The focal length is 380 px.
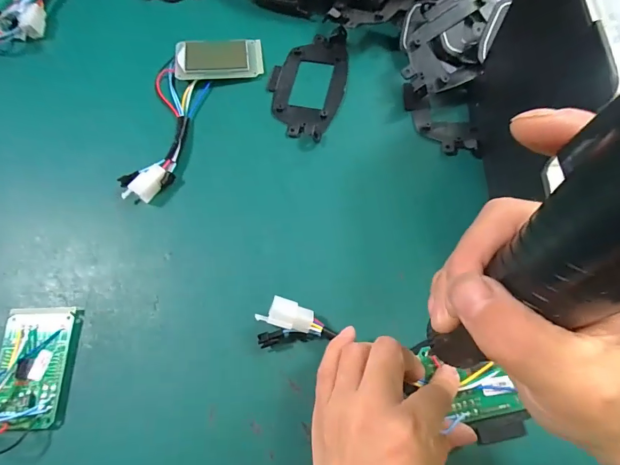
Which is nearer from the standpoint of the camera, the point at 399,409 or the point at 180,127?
the point at 399,409

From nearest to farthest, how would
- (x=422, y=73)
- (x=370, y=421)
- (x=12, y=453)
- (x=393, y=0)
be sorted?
(x=370, y=421) → (x=12, y=453) → (x=422, y=73) → (x=393, y=0)

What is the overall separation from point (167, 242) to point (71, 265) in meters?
0.08

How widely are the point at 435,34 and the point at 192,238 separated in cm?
26.9

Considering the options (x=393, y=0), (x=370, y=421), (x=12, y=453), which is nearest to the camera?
(x=370, y=421)

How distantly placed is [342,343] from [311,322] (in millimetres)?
31

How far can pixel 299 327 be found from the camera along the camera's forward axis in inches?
10.30

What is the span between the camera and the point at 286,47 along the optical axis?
37.5 centimetres

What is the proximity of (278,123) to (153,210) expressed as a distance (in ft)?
0.43

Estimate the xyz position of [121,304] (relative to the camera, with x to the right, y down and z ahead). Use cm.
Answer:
(-14.1, 5.4, 28.9)

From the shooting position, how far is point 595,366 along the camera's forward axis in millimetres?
116

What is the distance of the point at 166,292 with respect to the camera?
0.964ft

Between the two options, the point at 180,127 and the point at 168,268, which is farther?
the point at 180,127

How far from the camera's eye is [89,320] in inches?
11.24

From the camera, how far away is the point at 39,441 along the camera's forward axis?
25.8 cm

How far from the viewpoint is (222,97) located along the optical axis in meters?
0.36

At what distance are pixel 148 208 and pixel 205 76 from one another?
0.14 m

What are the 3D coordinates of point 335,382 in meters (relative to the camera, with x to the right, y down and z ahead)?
(0.015, 0.088, 0.226)

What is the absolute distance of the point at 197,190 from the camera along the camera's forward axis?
12.77 inches

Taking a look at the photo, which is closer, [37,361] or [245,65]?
[37,361]

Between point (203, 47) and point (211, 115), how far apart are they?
0.07 m

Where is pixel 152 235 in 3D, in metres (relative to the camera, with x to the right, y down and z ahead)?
(-0.127, 0.002, 0.310)

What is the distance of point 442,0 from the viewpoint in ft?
1.12
